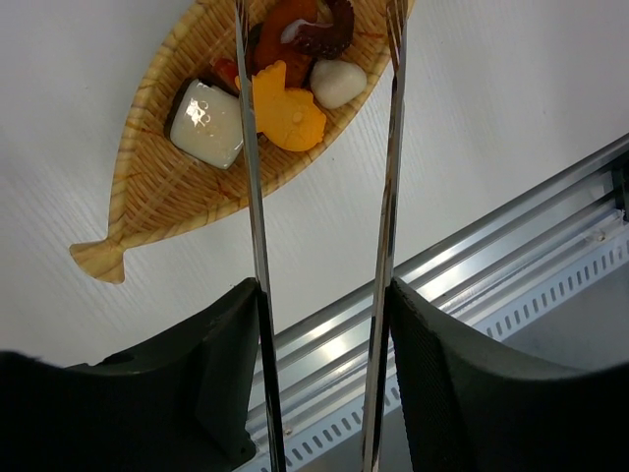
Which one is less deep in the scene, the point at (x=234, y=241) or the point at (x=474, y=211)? Pretty sure it's the point at (x=234, y=241).
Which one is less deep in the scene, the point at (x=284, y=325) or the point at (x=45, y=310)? Pretty sure it's the point at (x=45, y=310).
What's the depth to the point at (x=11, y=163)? About 22.8 centimeters from the camera.
